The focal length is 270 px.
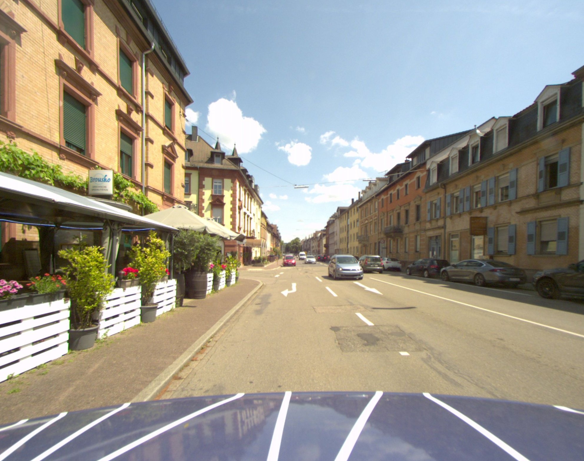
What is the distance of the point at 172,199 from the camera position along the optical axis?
1475 cm

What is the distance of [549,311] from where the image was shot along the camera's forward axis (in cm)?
806

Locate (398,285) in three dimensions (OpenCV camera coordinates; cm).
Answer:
(575, 302, 1444)

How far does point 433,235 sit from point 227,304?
2285 cm

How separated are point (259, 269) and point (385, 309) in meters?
23.2

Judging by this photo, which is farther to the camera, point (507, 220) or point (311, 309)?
point (507, 220)

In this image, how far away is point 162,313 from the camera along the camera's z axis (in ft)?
21.7

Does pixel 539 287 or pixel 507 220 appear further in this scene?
pixel 507 220

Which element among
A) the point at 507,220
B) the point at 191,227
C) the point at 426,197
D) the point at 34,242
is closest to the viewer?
the point at 34,242

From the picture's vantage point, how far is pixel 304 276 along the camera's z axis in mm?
19839

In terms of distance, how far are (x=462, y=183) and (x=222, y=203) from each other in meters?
23.1

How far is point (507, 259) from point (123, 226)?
20.3m

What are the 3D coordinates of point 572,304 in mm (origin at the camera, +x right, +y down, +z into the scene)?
(10029, 2671, 9543)

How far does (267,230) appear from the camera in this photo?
66.4m

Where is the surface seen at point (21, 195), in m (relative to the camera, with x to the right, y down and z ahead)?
(-4.02, -0.51, 4.02)

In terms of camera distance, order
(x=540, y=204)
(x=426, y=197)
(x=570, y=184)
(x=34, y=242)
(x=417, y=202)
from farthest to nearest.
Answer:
(x=417, y=202), (x=426, y=197), (x=540, y=204), (x=570, y=184), (x=34, y=242)

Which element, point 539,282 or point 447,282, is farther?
point 447,282

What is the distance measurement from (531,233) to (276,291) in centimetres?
1446

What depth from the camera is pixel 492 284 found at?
13.0m

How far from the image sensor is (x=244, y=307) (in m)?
8.78

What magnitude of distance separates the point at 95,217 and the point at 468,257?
23.3m

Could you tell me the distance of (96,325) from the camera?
436 centimetres

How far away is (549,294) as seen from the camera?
962 cm
